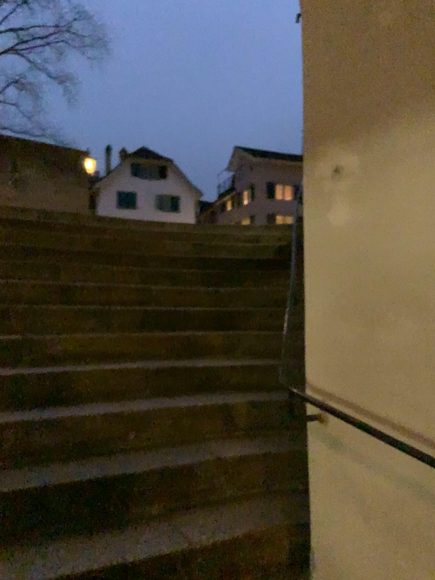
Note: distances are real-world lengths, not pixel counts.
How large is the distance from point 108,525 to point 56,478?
0.27 m

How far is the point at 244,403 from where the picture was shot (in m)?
2.69

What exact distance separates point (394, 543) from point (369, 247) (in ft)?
2.78

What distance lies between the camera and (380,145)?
145 cm

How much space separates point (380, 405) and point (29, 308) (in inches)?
97.9

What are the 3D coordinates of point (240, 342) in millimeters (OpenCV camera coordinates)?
(161, 398, 3318)

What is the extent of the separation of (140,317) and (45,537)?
1.86 meters

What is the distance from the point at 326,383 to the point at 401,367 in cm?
31

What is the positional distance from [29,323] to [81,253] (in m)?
1.39

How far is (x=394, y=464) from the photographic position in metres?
1.37

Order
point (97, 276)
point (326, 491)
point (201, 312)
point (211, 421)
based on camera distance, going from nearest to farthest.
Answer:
point (326, 491) → point (211, 421) → point (201, 312) → point (97, 276)

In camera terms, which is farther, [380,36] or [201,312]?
[201,312]

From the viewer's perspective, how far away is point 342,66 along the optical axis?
1.60 m

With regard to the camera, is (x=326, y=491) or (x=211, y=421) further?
(x=211, y=421)

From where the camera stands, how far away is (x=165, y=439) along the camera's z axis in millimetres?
2330

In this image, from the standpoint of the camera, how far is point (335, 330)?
159 centimetres

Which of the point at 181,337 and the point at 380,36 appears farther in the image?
the point at 181,337

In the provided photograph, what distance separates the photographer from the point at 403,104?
1386 millimetres

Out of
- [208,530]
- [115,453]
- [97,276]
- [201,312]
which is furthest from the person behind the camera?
[97,276]

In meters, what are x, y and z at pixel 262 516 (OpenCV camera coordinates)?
(0.19, 0.95, 1.99)

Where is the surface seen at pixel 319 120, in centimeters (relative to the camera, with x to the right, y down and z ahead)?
(36, -57, 169)

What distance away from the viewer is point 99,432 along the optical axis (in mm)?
2248

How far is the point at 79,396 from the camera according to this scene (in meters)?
2.46
